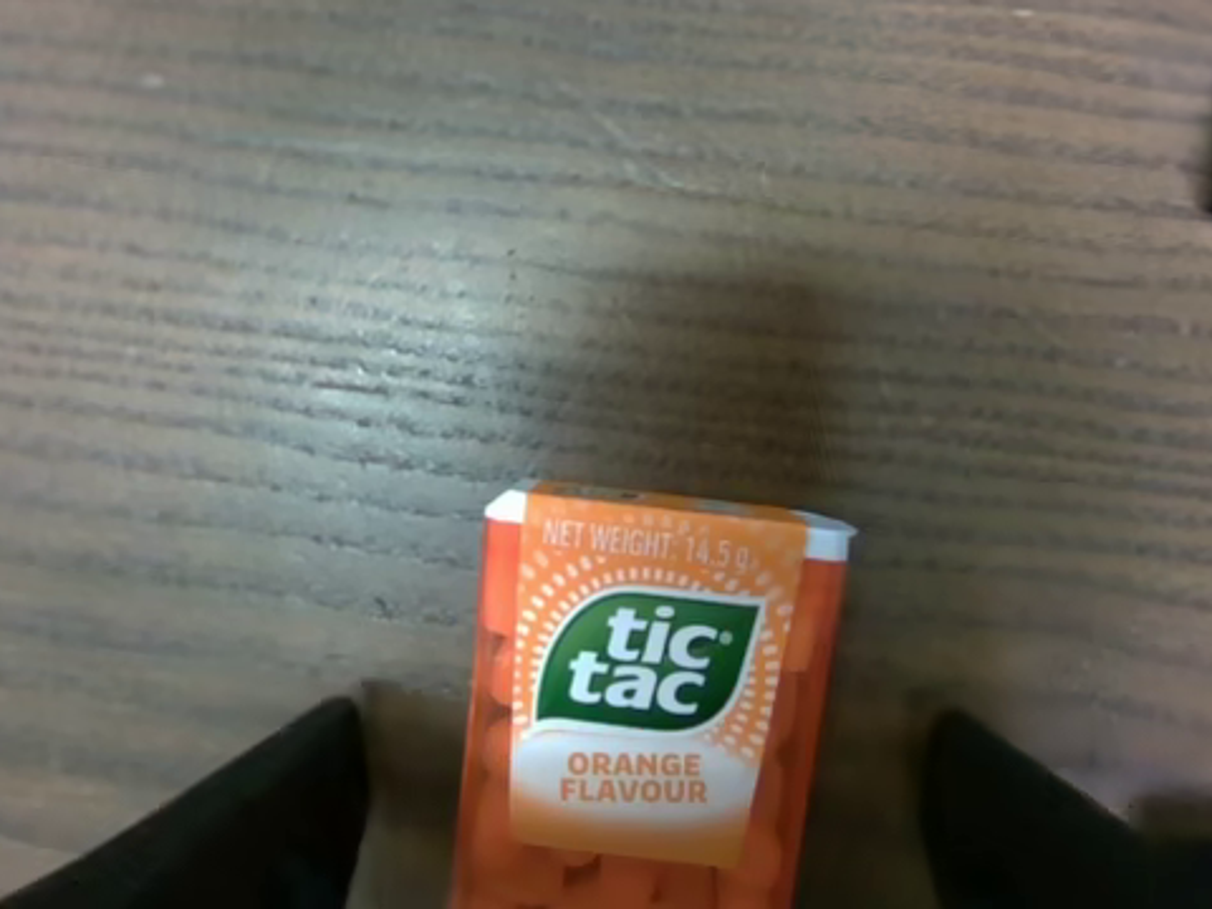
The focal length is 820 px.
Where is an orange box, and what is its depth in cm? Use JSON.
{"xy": [657, 594], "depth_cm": 7.8}
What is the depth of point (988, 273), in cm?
9.8
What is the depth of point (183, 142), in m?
0.095
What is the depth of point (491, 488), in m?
0.098
